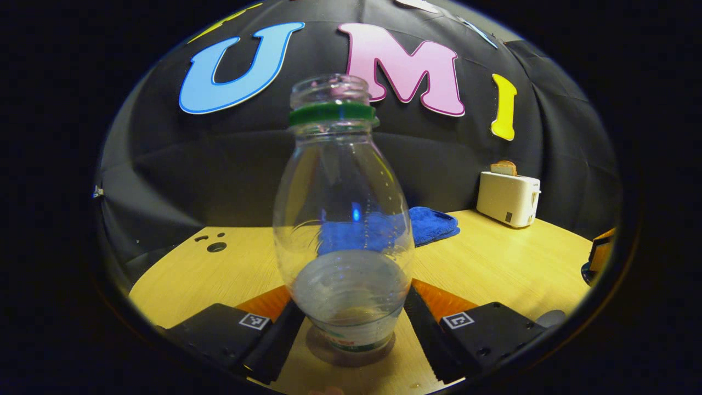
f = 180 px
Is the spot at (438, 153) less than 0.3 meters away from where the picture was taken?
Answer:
No.
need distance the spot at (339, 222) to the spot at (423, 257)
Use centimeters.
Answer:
Roughly 34.8 centimeters in a straight line.
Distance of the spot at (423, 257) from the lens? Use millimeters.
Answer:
Maybe 355 millimeters.
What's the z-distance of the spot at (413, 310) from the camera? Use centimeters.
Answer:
The camera is 9.2 centimeters from the spot at (413, 310).
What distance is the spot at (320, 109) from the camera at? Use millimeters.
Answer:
71 millimeters from the camera.
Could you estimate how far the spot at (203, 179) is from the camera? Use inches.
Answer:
14.4 inches, roughly.
